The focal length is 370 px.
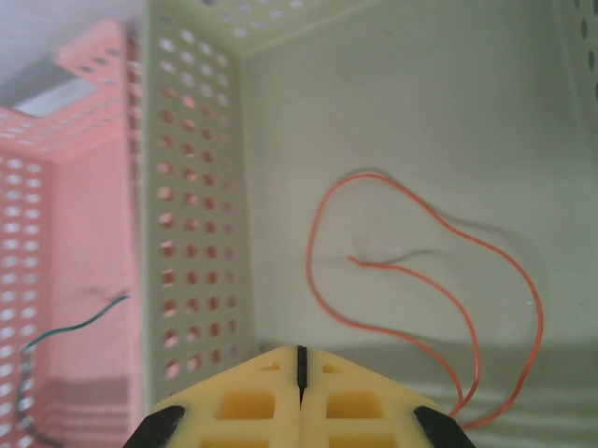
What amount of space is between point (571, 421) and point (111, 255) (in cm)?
31.9

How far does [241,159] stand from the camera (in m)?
0.254

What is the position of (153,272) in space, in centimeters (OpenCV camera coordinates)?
(-7.2, 2.2, 18.1)

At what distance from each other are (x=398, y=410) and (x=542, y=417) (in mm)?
147

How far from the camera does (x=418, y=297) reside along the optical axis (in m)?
0.194

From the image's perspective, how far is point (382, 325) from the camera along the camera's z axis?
20.1cm

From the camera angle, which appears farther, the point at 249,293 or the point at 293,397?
the point at 249,293

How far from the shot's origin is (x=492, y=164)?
0.185 meters

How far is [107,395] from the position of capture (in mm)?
291

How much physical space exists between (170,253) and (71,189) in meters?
0.217

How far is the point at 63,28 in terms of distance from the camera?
13.74 inches

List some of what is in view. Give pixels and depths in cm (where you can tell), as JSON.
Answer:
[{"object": "orange-red cable", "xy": [418, 273]}, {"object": "green basket", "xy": [187, 186], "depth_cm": 20.9}]

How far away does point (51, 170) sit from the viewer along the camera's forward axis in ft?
1.131

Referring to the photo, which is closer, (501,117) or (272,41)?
(501,117)

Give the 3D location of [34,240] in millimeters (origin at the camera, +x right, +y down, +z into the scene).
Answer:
(-236, 12, 326)

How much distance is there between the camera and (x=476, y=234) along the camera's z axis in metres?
0.184

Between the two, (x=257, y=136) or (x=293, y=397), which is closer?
(x=293, y=397)

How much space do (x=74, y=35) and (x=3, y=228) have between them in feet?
0.653
